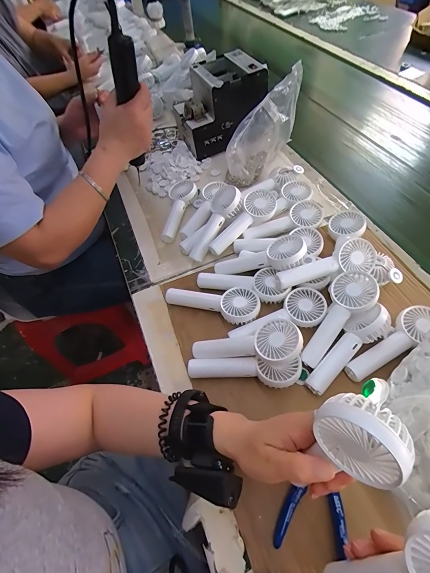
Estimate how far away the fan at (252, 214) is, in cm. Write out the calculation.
Edges: (209, 247), (276, 198)
Real size ≈ 14.4 cm
Size in pixels = sqrt((276 - 209)^2 + (247 - 198)^2) = 83 px
Focal length ≈ 290 px
Depth = focal length * real size / size in pixels = 290 * 14.4 / 83 = 50.3 cm
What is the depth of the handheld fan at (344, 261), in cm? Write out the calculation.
Edges: (276, 273), (376, 253)
Real size ≈ 14.9 cm
Size in pixels = sqrt((376 - 276)^2 + (273 - 253)^2) = 102 px
Depth = focal length * real size / size in pixels = 290 * 14.9 / 102 = 42.4 cm
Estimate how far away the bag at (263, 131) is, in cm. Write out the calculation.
Edges: (299, 60), (229, 182)
Real size ≈ 28.0 cm
Size in pixels = sqrt((299 - 229)^2 + (182 - 60)^2) = 141 px
Depth = focal length * real size / size in pixels = 290 * 28.0 / 141 = 57.6 cm
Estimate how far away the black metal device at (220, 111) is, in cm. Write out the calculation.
Edges: (265, 63), (194, 157)
Real size ≈ 26.6 cm
Size in pixels = sqrt((265 - 194)^2 + (157 - 63)^2) = 118 px
Depth = focal length * real size / size in pixels = 290 * 26.6 / 118 = 65.4 cm
